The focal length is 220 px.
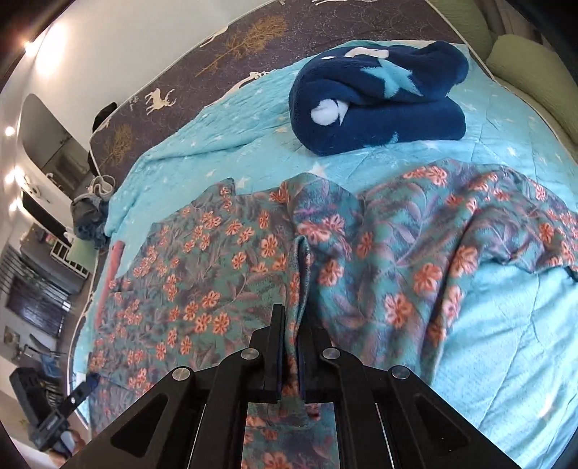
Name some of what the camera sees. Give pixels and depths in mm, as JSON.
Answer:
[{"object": "rolled navy blanket", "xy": [379, 101], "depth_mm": 167}, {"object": "floral garment", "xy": [217, 274], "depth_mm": 194}]

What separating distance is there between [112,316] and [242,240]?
0.937 ft

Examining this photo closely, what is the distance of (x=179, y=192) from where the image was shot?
0.396 metres

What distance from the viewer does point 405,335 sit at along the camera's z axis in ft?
0.305

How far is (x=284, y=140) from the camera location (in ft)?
0.938

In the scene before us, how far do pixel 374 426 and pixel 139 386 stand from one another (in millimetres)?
240

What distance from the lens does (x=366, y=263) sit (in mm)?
122

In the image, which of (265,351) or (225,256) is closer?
(265,351)

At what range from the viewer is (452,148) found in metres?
0.168

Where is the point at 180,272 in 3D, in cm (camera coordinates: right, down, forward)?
(-12.3, 2.1, 22.9)

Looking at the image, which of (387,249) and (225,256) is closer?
(387,249)

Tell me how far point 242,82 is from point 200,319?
2.462 feet

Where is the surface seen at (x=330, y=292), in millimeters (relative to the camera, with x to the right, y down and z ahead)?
(23, 22, 122)

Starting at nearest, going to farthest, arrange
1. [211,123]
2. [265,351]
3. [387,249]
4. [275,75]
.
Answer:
[265,351]
[387,249]
[275,75]
[211,123]

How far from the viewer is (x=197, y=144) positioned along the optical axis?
1.958 feet

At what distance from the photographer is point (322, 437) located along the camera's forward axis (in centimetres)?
8.7

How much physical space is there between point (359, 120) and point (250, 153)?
18.3cm

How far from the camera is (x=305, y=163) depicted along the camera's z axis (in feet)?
0.753
